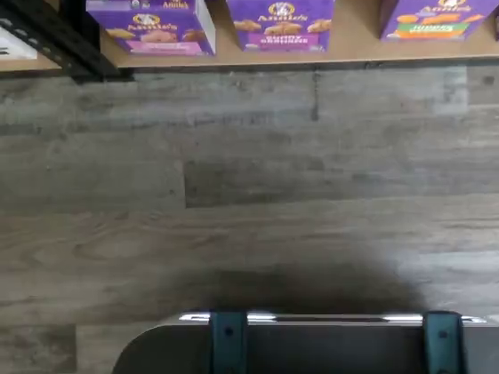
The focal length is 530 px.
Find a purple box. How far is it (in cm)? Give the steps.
Pixel: (271, 24)
Edge pixels: (234, 24), (331, 24)
Apparent span = 331 − 234 = 97 px
Physical span ≈ 13.7 cm
Distance from the camera = focal length × physical span / apparent span = 530 × 13.7 / 97 = 74.9 cm
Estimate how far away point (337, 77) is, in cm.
94.6
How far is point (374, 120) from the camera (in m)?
0.943
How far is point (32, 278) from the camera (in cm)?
94.4
